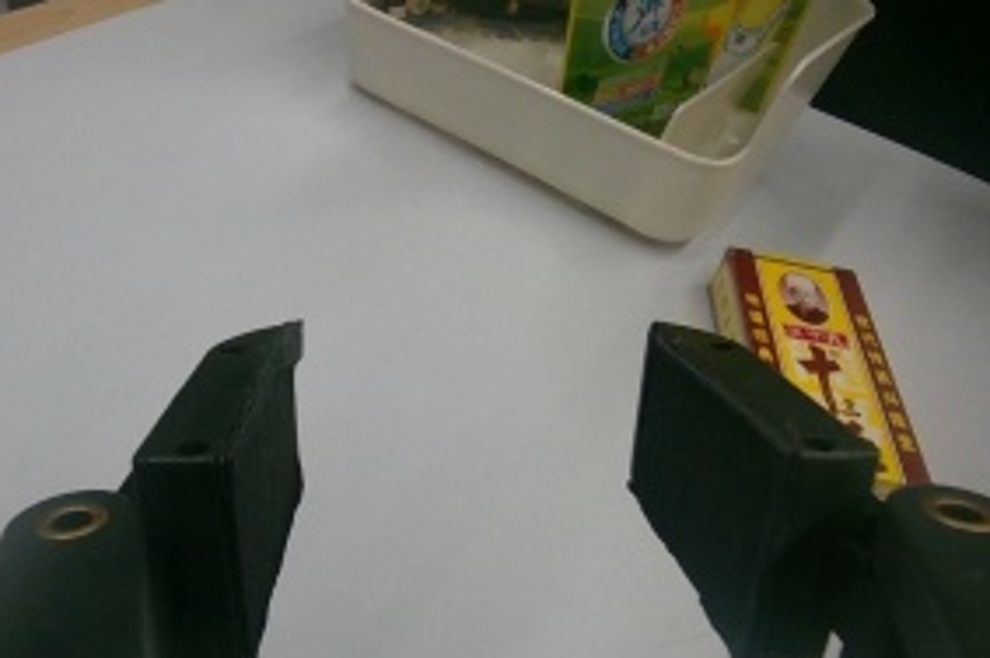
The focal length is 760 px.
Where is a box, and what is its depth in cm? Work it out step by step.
Location: (792, 313)
Opposite edges: (735, 249), (916, 434)
Size in pixels = √((916 − 735)² + (434 − 249)²) = 259 px
True size ≈ 10.7 cm
Depth = focal length × true size ÷ size in pixels = 760 × 10.7 ÷ 259 = 31.4 cm
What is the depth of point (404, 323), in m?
0.311
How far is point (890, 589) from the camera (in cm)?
7.0
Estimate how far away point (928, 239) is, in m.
0.411
